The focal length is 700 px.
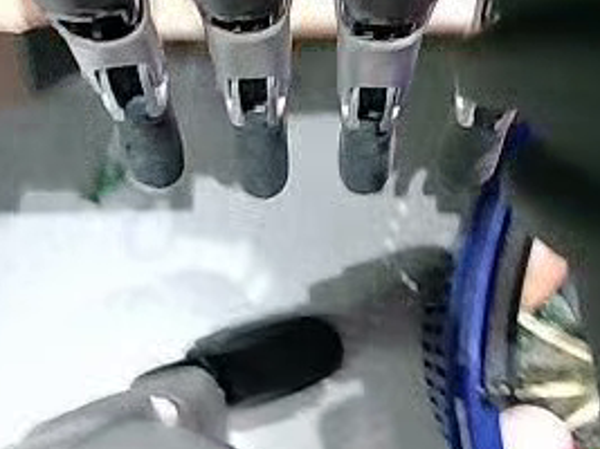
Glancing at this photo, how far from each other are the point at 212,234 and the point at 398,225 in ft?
0.553

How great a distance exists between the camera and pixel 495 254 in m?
0.315

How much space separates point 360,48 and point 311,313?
0.500 metres

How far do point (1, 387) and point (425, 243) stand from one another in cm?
40.5

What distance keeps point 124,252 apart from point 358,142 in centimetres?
50.3

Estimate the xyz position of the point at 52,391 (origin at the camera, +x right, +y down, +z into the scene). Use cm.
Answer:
(-22.4, 15.2, 62.7)

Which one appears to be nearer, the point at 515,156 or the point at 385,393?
the point at 515,156

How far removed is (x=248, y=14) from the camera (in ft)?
0.421

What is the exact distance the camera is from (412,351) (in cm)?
62.9

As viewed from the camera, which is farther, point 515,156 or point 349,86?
point 349,86

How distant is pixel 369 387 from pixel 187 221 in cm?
22.3

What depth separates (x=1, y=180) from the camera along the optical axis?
644 mm

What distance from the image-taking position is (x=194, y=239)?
0.644 metres

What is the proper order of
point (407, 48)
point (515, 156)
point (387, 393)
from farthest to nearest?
point (387, 393) > point (407, 48) > point (515, 156)

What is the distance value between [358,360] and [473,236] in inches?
12.91

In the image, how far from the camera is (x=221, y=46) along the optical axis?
0.477 ft

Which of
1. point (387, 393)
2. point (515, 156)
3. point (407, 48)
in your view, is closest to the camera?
point (515, 156)

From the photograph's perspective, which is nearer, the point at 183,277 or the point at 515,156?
the point at 515,156

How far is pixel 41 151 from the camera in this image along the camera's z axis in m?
0.647

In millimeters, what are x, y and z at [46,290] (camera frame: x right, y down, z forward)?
(-228, 61, 636)

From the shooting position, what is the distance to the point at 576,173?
56 mm

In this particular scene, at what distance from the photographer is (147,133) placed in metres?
0.166

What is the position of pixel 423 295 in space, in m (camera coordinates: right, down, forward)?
(0.112, 0.065, 0.635)
